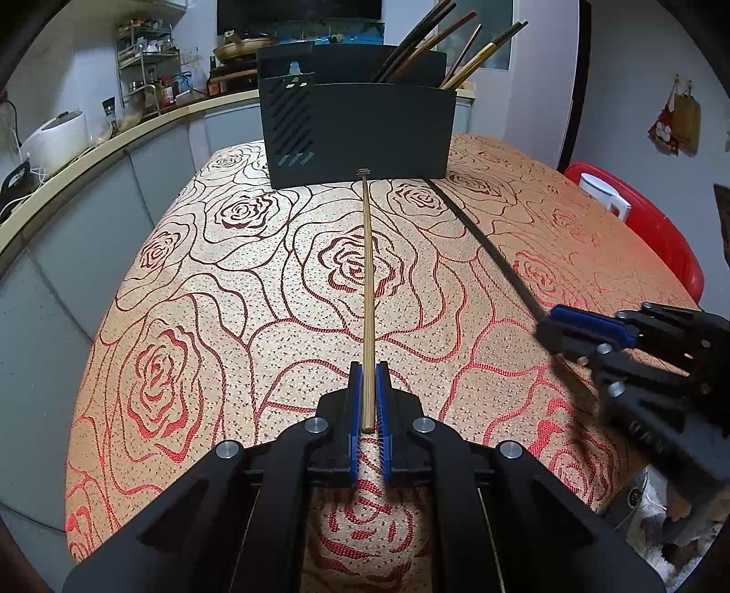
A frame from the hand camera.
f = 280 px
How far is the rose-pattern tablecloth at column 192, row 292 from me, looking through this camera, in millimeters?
~168 millimeters
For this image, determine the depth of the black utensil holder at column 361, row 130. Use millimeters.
~252 millimeters
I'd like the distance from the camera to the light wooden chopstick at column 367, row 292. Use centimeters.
~16.9 centimeters
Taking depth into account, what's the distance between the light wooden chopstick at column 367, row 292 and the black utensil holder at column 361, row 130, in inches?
~7.5 inches
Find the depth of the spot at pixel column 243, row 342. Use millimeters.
~142 millimeters
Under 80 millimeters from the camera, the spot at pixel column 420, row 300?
no
